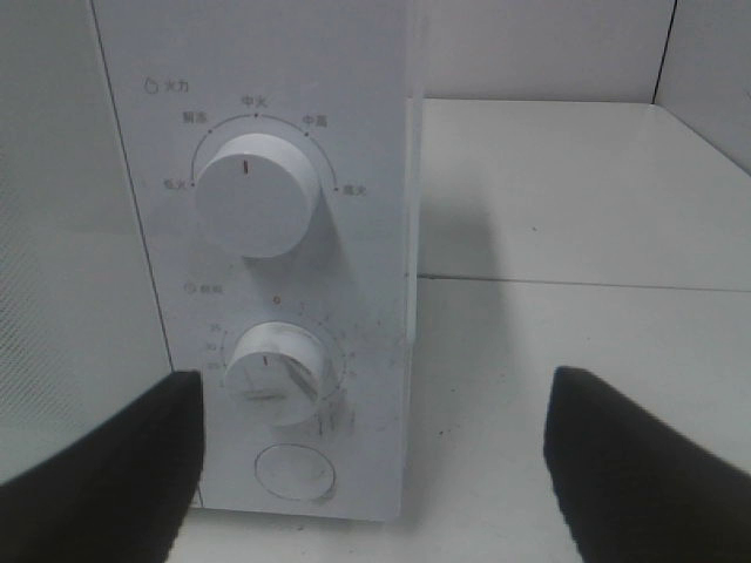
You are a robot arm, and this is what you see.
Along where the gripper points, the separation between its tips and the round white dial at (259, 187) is 7 centimeters.
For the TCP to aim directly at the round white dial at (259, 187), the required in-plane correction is 3 centimeters to the left and 3 centimeters up.
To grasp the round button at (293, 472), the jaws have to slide left.
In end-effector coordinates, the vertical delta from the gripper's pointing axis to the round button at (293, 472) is 11 centimeters down.
